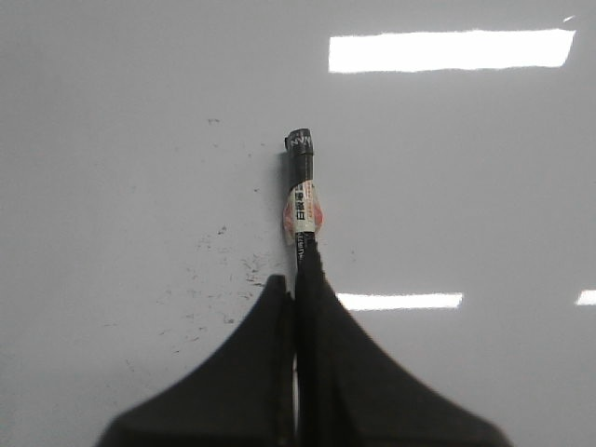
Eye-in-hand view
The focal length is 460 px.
Q1. What's the depth to the point at (416, 156) in centimeters? Reply in plain English.
A1. I'd estimate 37.4 centimeters.

Q2. I want to know how far the point at (366, 190) is from the camera. Use centimeters. Reply in plain English.
A2. It's about 36.5 centimeters away.

Q3. Find out if the point at (189, 64) is farther than 18 centimeters from the camera
Write 1 for yes and 0 for no.
A3. 1

Q4. Distance from camera to the point at (376, 141): does it exceed 15 centimeters? Write 1 for yes and 0 for no.
A4. 1

Q5. Camera-to-point at (563, 296) range in centimeters? Reply in plain English.
A5. It's about 34.8 centimeters away.

Q6. distance camera the point at (424, 242)
Use centimeters. Reply in plain English.
A6. Around 35.5 centimeters.

Q7. What depth does the camera see the point at (529, 432) at in centimeters? Reply in plain English.
A7. Its depth is about 32.1 centimeters.

